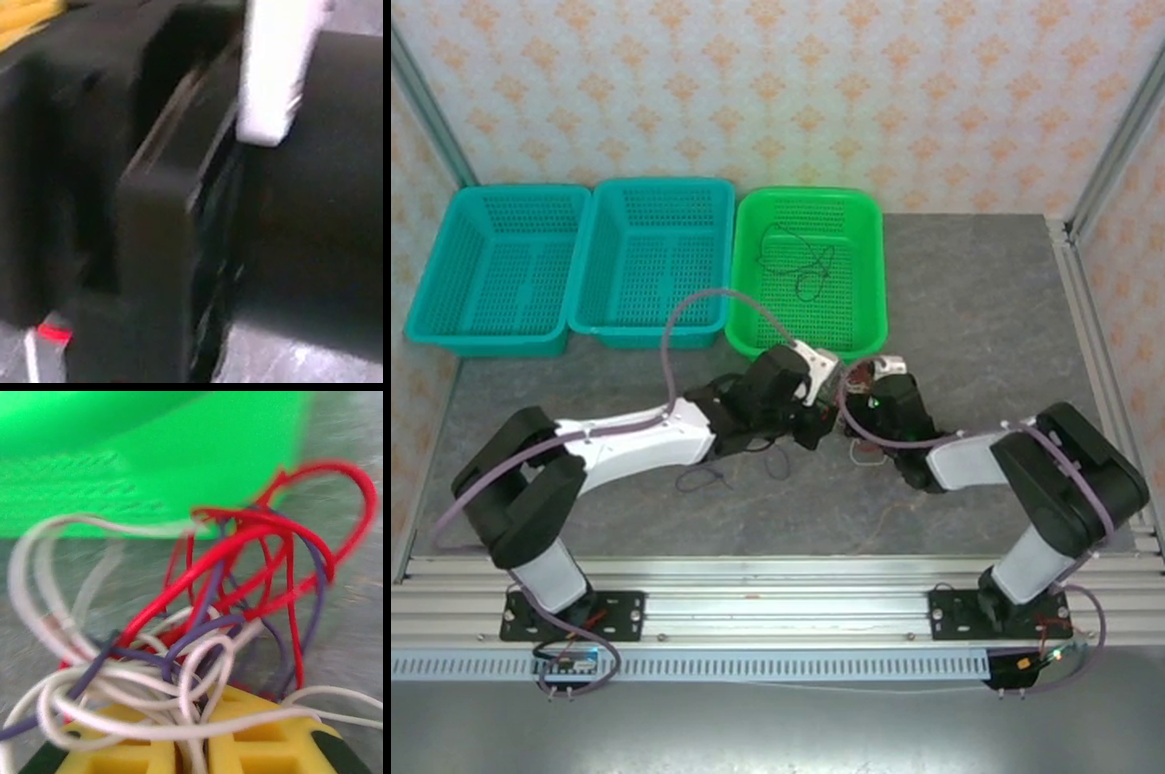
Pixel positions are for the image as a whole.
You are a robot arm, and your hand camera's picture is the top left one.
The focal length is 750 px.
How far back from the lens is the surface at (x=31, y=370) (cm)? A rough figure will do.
20

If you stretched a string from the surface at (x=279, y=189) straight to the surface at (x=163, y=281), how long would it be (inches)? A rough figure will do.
1

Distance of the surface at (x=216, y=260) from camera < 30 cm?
Yep.

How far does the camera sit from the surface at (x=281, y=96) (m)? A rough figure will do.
0.11

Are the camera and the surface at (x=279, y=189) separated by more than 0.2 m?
Nope.

